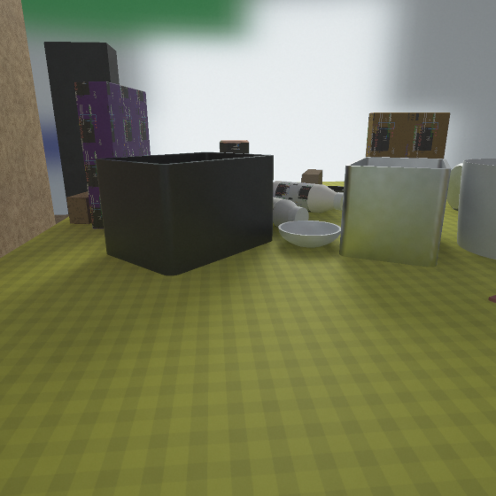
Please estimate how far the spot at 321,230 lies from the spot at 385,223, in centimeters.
12 centimetres

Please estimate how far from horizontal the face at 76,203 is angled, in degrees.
90 deg

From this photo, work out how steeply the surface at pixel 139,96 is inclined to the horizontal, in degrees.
90 deg

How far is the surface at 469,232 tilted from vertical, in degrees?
6 deg

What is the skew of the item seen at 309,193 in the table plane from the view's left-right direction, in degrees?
40 deg

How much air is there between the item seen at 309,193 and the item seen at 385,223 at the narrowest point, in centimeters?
7 centimetres

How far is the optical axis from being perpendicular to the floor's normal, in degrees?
17 deg

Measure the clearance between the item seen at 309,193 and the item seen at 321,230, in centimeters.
13 centimetres

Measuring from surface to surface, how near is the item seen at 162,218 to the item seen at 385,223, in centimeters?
9 centimetres

